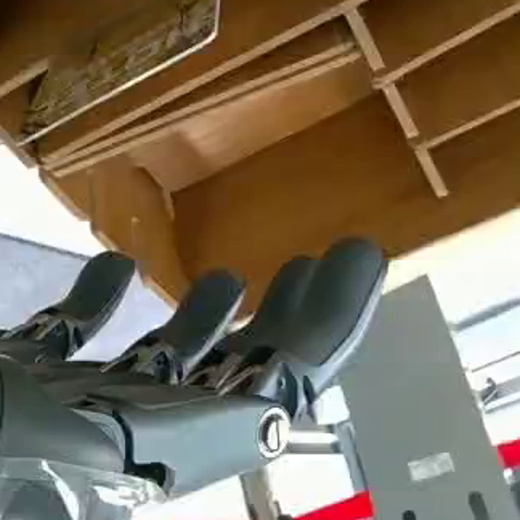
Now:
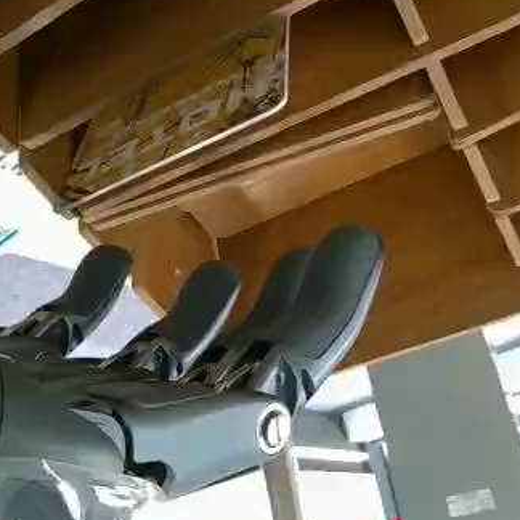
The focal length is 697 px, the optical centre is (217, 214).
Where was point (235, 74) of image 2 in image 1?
[174, 19]
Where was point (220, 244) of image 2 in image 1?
[173, 199]
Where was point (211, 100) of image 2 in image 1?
[153, 40]
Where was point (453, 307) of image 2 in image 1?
[383, 237]
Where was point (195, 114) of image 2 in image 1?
[139, 53]
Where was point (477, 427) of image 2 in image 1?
[436, 395]
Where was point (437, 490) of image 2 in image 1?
[401, 459]
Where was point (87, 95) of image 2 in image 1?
[42, 47]
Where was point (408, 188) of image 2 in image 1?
[342, 135]
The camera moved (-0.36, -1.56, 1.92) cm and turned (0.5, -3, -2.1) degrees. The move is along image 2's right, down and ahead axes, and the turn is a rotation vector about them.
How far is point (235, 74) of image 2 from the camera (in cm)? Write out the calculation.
In image 1: (174, 19)
Lens distortion: small
Without the rotation = (174, 19) rotated by (-0.5, 3, 2.1) degrees = (218, 25)
Parallax in y = 25 - 74 = -49 px
Pixels from centre = 25 - 214 = -189 px
Depth = (focal length * move down - pixels from centre * move ahead) / parallax = (697 * (-1.56) - (-189) * 1.92) / (-49) = (-1087.32 - (-362.88)) / (-49) = -724.44 / (-49) = 14.8 cm
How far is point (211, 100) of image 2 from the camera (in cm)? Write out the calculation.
In image 1: (153, 40)
Lens distortion: small
Without the rotation = (153, 40) rotated by (-0.5, 3, 2.1) degrees = (196, 45)
Parallax in y = 45 - 100 = -55 px
Pixels from centre = 45 - 214 = -169 px
Depth = (focal length * move down - pixels from centre * move ahead) / parallax = (697 * (-1.56) - (-169) * 1.92) / (-55) = (-1087.32 - (-324.48)) / (-55) = -762.84 / (-55) = 13.9 cm
